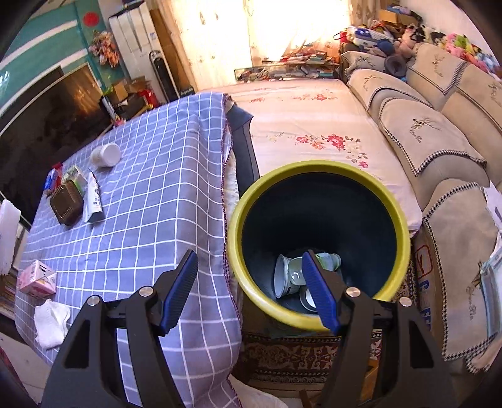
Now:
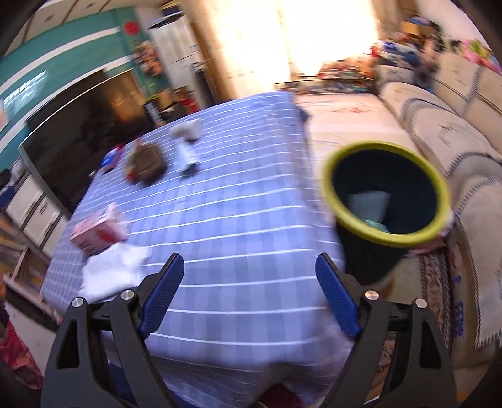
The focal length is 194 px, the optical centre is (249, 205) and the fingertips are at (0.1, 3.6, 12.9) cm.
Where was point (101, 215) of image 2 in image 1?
[32, 273]
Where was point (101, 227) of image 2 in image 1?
[34, 284]
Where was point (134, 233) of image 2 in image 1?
[60, 287]
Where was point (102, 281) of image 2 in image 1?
[46, 334]
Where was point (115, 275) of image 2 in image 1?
[52, 330]
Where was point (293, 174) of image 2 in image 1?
[192, 231]
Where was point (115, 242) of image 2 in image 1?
[49, 294]
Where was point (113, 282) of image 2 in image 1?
[52, 337]
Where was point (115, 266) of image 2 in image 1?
[51, 322]
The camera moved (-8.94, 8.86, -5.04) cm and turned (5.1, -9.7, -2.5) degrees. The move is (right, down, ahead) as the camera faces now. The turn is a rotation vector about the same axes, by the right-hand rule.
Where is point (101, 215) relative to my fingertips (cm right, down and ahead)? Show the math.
In image 1: (32, 273)
Lens distortion: too large to triangulate
Estimated depth ≈ 22.4 cm
Right of the camera ≈ -21.8 cm
Down from the camera ≈ 1.5 cm
From the fingertips = (right, down, depth) − fingertips = (-21.8, 1.5, 22.4) − (0.1, 3.6, 12.9) = (-21.9, -2.1, 9.5) cm
Between the fingers? no
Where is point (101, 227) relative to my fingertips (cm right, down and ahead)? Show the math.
In image 1: (34, 284)
Lens distortion: too large to triangulate
Estimated depth ≈ 21.7 cm
Right of the camera ≈ -21.3 cm
Down from the camera ≈ 3.1 cm
From the fingertips = (right, down, depth) − fingertips = (-21.3, 3.1, 21.7) − (0.1, 3.6, 12.9) = (-21.4, -0.5, 8.8) cm
Between the fingers? no
